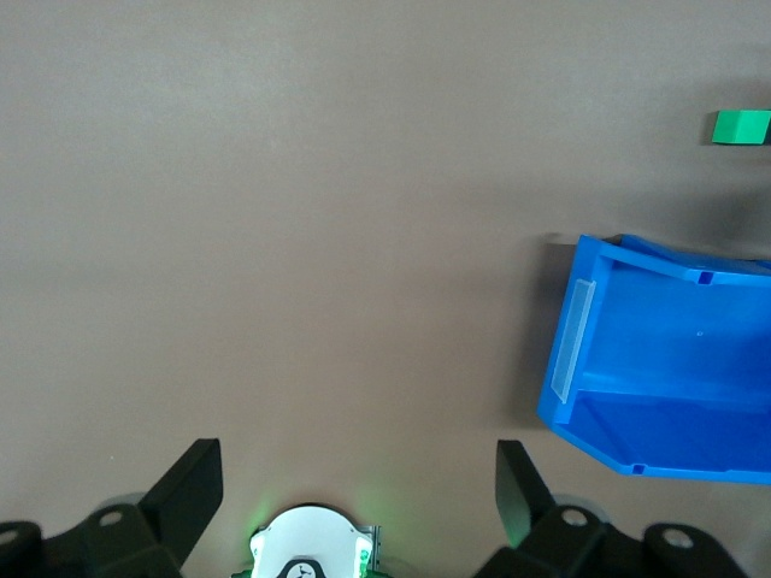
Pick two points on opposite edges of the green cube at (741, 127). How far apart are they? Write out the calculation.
True size ≈ 3.5 cm
Edge pixels: (741, 110), (741, 143)
Size in pixels = 143 − 110 = 33 px
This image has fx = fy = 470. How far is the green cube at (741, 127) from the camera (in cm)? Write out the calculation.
Distance = focal length × true size / size in pixels = 470 × 3.5 / 33 = 49.8 cm
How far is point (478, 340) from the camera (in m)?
0.61
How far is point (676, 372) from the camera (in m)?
0.63
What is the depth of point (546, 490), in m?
0.12
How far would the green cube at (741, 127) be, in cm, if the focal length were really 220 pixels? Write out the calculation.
Distance = focal length × true size / size in pixels = 220 × 3.5 / 33 = 23.3 cm
